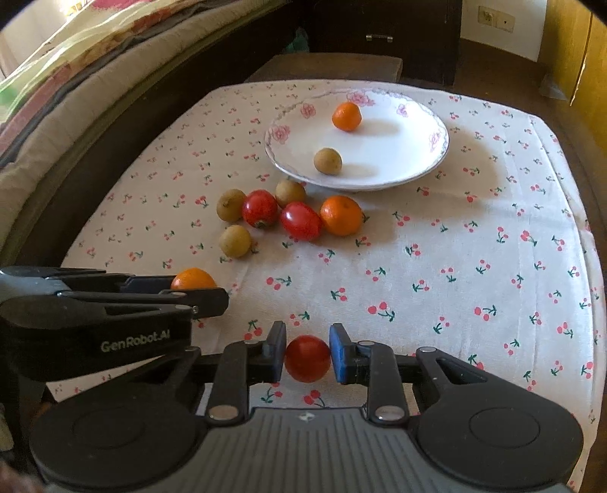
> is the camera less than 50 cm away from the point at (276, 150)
Yes
